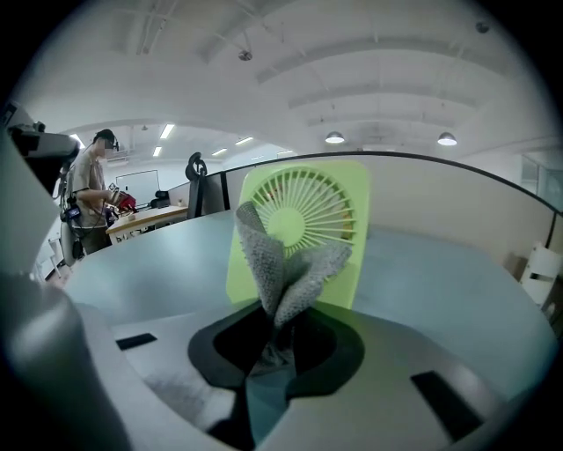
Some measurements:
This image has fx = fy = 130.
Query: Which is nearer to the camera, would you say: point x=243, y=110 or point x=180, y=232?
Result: point x=180, y=232
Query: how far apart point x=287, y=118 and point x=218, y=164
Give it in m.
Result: 4.56
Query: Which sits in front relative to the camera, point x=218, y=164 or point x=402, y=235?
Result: point x=402, y=235
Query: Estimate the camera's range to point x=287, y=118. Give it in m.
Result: 3.58
